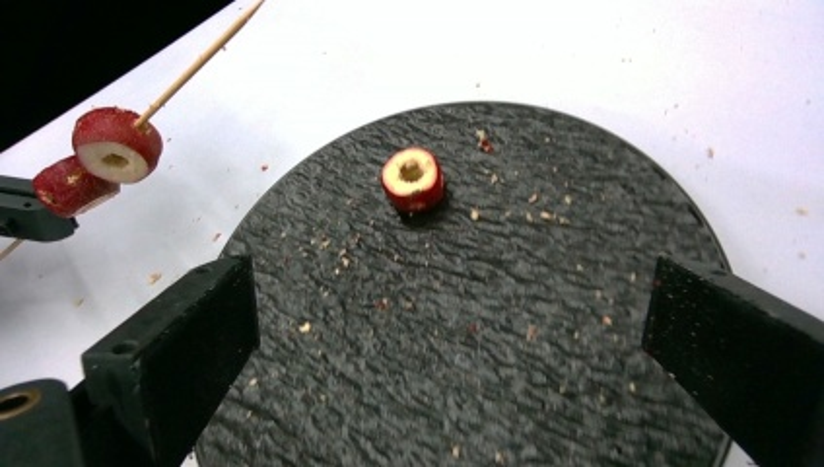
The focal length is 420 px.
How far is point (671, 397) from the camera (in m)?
0.128
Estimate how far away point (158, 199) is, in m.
0.281
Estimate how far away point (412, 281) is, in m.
0.186
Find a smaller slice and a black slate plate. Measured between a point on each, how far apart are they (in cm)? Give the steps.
Smaller slice: pixel (70, 189), depth: about 17.8 cm
Black slate plate: pixel (449, 355), depth: about 16.3 cm
Gap across the image: about 17.2 cm
Depth gap = 17.8 - 16.3 = 1.5 cm
Straight-line distance = sqrt(gap across the image^2 + depth gap^2) = sqrt(17.2^2 + 1.5^2) = 17.3 cm
